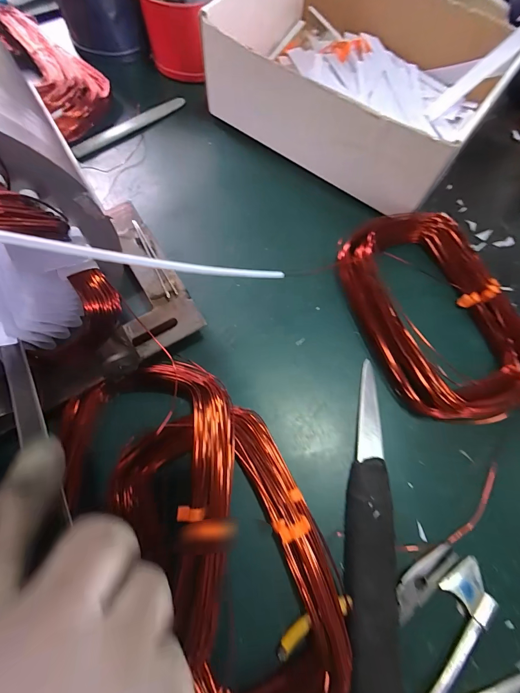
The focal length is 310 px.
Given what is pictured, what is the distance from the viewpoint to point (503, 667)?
0.190 m

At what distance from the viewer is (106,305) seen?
6.40 inches

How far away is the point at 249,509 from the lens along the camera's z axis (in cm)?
30.2

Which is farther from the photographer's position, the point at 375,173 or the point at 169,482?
the point at 375,173

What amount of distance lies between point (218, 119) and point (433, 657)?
0.480 metres

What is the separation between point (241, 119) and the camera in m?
0.322

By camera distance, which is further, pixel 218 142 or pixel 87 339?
pixel 218 142

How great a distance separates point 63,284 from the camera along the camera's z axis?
15.1 cm

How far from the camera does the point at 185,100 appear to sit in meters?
0.348

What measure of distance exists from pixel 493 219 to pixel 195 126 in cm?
32.2

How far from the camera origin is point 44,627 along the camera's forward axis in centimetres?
8.9

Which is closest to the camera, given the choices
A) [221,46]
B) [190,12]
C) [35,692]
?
[35,692]

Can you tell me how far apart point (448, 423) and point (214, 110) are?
1.229 feet

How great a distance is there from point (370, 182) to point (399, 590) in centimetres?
30.9

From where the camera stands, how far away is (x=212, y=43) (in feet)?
0.893

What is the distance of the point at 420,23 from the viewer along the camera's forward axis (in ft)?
1.028

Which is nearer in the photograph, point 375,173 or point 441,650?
point 441,650

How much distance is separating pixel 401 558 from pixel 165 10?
1.687 feet

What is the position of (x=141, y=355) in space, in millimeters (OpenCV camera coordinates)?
(-83, 6, 218)

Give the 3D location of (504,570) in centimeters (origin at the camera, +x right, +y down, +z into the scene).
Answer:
(15.7, 14.5, 20.6)

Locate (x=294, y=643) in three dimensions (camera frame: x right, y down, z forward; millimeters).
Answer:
(20, 174, 185)

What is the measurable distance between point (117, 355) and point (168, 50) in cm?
35.6

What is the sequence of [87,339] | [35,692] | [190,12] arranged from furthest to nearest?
[190,12] → [87,339] → [35,692]
